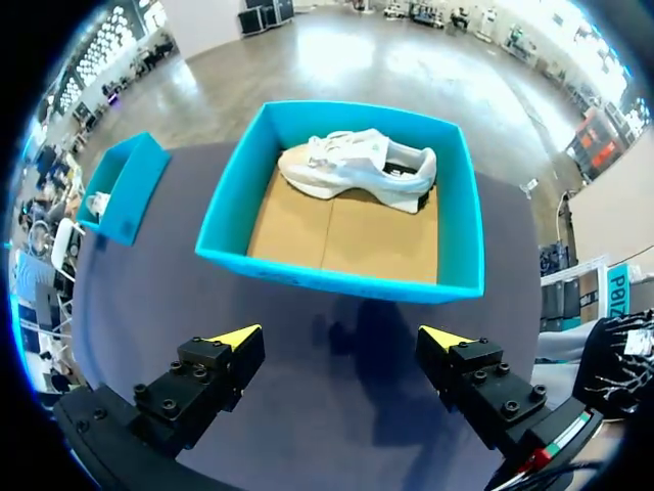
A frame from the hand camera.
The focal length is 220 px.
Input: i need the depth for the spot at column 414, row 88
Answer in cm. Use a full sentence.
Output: In camera coordinates, the spot at column 414, row 88 has a depth of 172.7 cm.
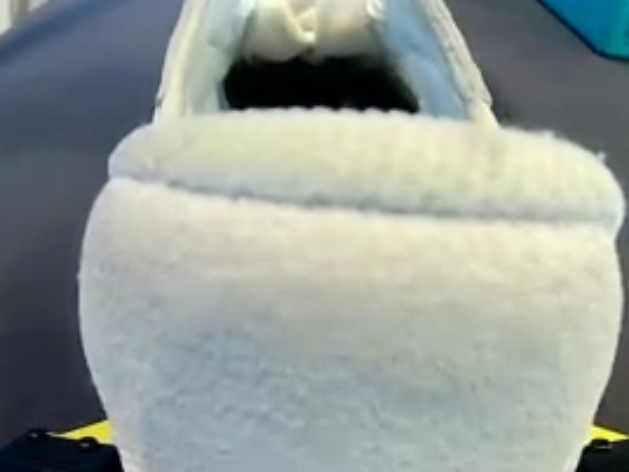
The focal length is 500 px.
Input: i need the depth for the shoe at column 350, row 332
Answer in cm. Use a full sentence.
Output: In camera coordinates, the shoe at column 350, row 332 has a depth of 5.3 cm.
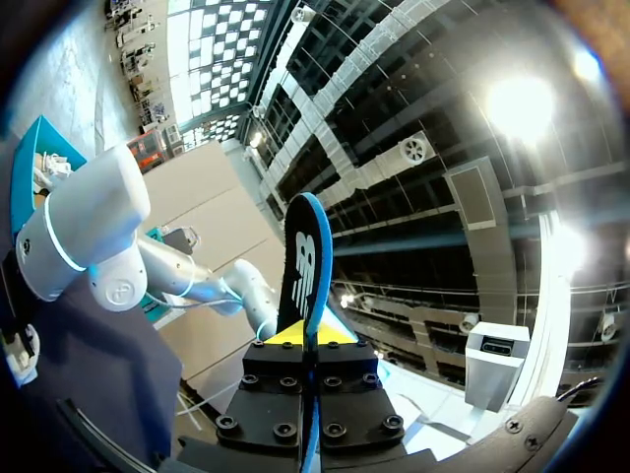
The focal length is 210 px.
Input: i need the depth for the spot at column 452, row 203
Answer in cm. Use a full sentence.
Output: In camera coordinates, the spot at column 452, row 203 has a depth of 402.6 cm.
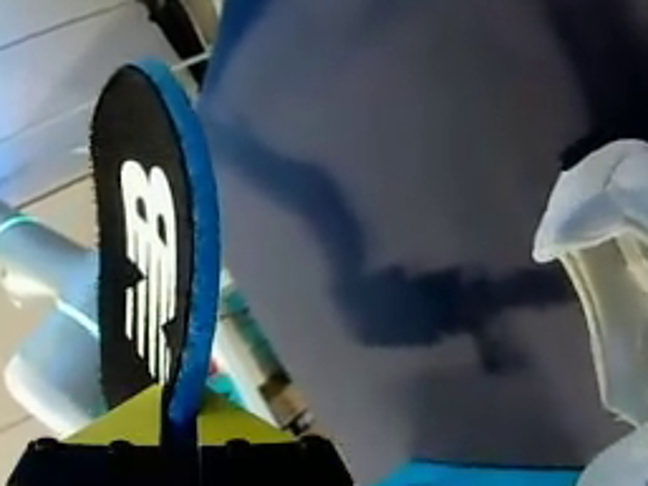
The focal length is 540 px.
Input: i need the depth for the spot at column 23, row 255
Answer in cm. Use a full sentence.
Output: In camera coordinates, the spot at column 23, row 255 has a depth of 49.3 cm.
